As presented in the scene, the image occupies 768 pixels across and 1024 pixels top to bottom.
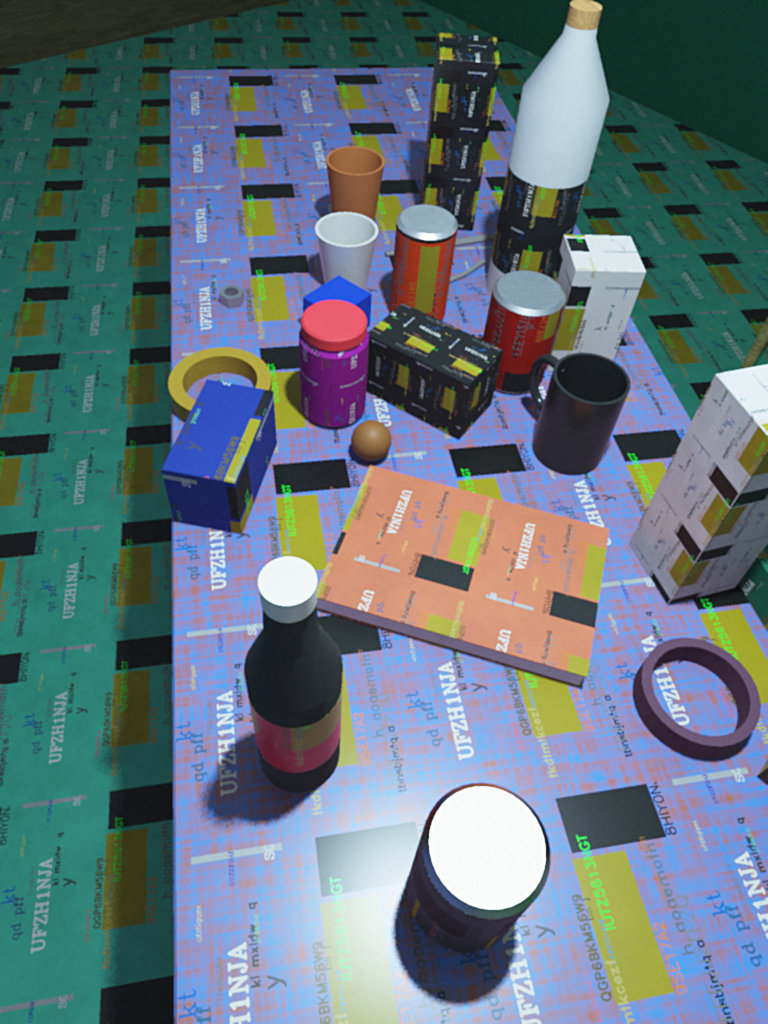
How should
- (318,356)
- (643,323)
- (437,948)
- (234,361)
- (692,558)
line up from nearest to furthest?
(437,948)
(692,558)
(318,356)
(234,361)
(643,323)

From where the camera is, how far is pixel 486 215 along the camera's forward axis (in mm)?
1067

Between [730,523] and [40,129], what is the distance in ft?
10.207

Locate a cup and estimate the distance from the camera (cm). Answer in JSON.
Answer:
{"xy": [355, 186], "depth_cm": 93.7}

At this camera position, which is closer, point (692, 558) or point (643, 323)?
point (692, 558)

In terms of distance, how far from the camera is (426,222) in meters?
0.821

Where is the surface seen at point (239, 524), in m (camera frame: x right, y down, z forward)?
(-0.129, 0.011, 0.689)

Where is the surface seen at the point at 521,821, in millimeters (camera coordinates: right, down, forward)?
(80, 179, 447)

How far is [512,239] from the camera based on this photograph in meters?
0.876

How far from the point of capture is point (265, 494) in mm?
732

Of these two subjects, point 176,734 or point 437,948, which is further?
point 176,734

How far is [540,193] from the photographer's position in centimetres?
82.2

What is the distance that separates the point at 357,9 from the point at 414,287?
12.180 ft

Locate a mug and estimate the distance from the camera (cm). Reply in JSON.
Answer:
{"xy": [572, 419], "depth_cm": 71.5}

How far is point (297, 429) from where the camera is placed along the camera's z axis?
788mm

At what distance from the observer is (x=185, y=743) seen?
0.576m

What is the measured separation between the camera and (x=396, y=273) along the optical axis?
0.860m

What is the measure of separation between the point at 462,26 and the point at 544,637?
3.990 meters

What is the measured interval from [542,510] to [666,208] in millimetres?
2475
